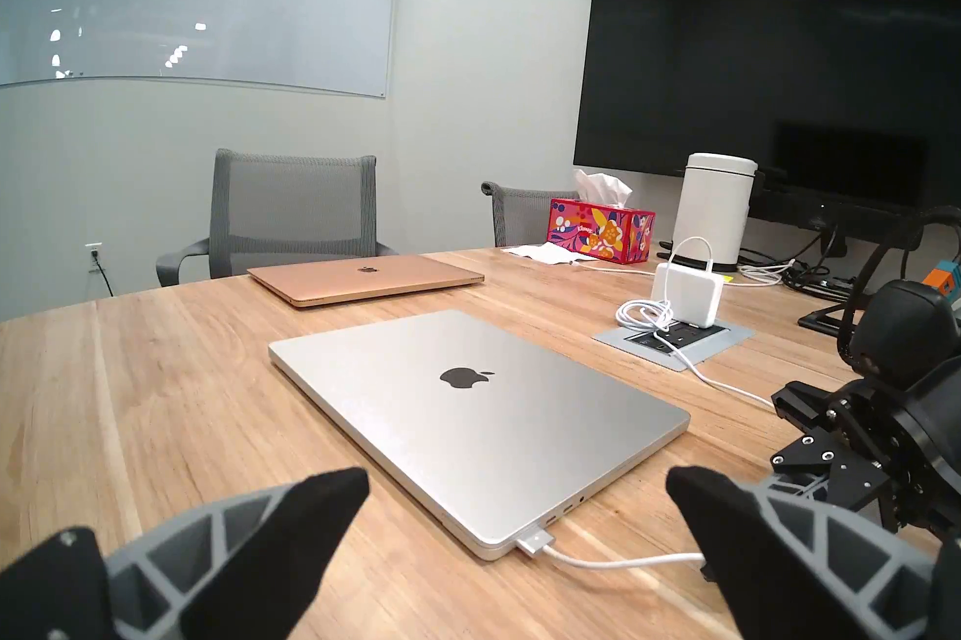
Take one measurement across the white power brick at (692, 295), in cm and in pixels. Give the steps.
Physical size ≈ 9.6 cm
Opposite edges: (652, 286), (718, 302)
Size in the image = √((718 - 652)² + (302 - 286)²) = 68 px
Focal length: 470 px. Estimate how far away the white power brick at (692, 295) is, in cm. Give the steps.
Depth = focal length × physical size / size in the image = 470 × 9.6 / 68 = 66.4 cm
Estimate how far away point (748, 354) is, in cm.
57.2
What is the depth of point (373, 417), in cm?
32.7
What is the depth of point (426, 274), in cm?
72.4
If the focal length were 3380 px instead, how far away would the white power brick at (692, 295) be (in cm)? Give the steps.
Depth = focal length × physical size / size in the image = 3380 × 9.6 / 68 = 477.2 cm
